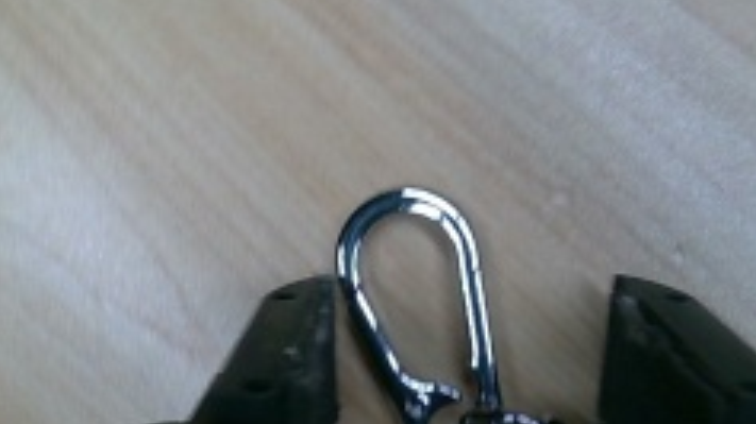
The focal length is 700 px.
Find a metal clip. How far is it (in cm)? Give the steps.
Position in the image: (422, 396)
Opposite edges: (372, 359), (487, 319)
Size in pixels = √((487 - 372)² + (359 - 319)²) = 122 px
True size ≈ 1.9 cm
Depth = focal length × true size / size in pixels = 700 × 1.9 / 122 = 10.9 cm
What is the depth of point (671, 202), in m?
0.107
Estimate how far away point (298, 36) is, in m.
0.107
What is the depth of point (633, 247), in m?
0.107
